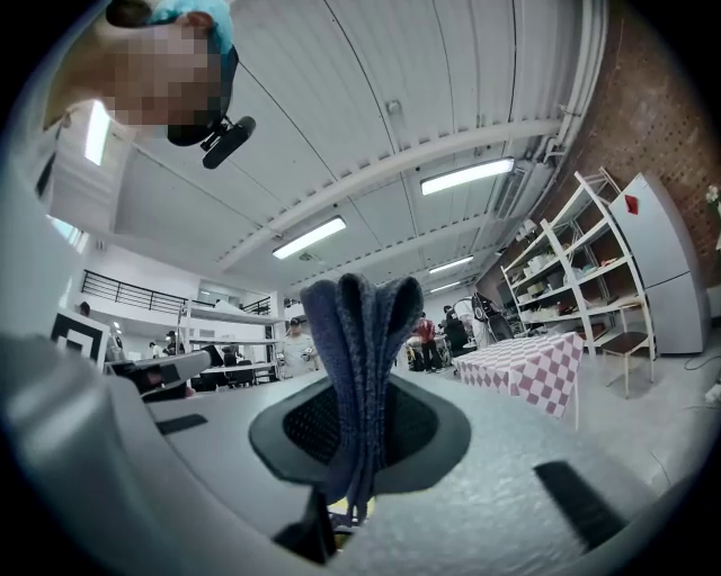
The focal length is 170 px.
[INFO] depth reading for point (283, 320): 3.4 m
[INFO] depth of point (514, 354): 0.8 m
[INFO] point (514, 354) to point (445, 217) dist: 2.7 m
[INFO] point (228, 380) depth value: 2.5 m
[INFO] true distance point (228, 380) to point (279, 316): 1.8 m
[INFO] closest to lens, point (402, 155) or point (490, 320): point (402, 155)
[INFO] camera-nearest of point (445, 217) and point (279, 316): point (445, 217)
